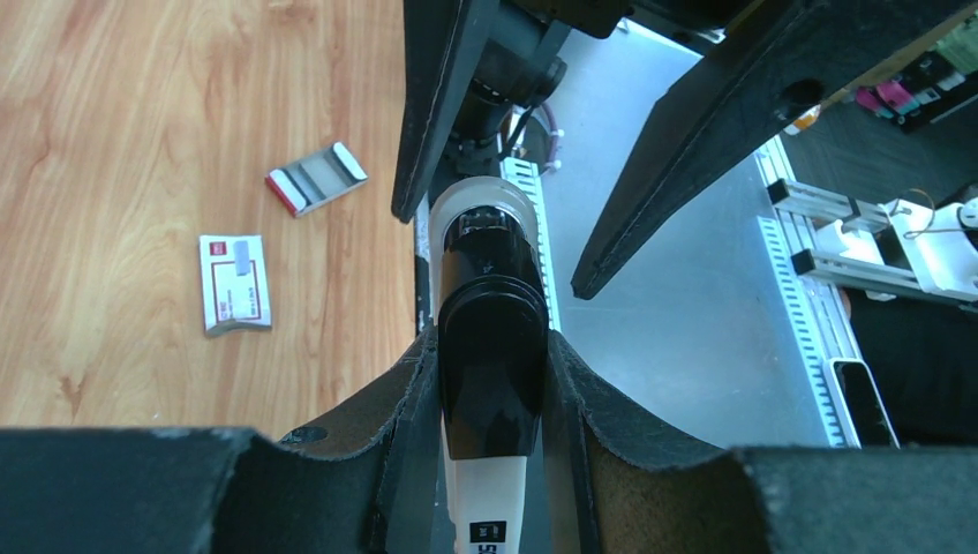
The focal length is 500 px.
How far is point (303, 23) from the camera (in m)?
0.454
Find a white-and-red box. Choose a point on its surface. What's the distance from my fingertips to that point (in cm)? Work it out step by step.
Where the fingertips would meet: at (493, 340), depth ~ 14.9 cm
White-and-red box: at (232, 254), depth ~ 33.6 cm
Ahead = object depth - fingertip depth = 33.6 - 14.9 = 18.7 cm
Right of the fingertips ~ -17.9 cm
Down from the fingertips ~ -3.6 cm
Straight-line distance = sqrt(ahead**2 + right**2 + down**2) = sqrt(18.7**2 + (-17.9)**2 + (-3.6)**2) = 26.1 cm
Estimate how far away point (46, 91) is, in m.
0.335
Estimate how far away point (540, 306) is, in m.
0.119
